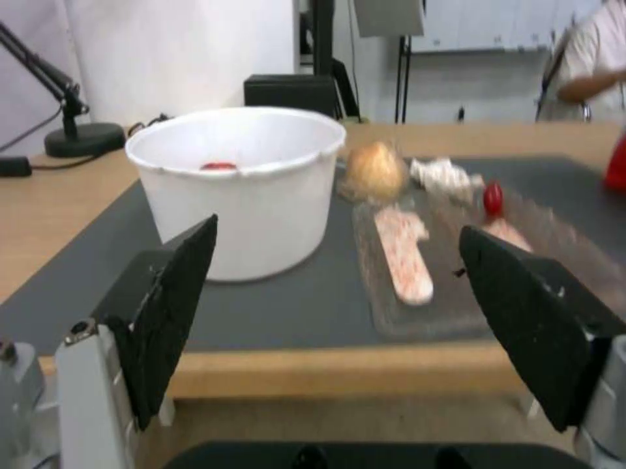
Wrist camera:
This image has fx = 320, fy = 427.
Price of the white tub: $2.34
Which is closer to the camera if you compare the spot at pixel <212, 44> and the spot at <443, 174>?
Closer: the spot at <443, 174>
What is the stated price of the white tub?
The stated price of the white tub is $2.34.
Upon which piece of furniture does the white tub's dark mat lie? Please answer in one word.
Table
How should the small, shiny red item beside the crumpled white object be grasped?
It should be grasped gently, with light pressure, so that it is neither crushed nor allowed to slip away.
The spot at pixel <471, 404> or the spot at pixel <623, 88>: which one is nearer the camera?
the spot at pixel <471, 404>
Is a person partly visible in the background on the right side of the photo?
Yes, part of a person in a light-coloured top is visible there.
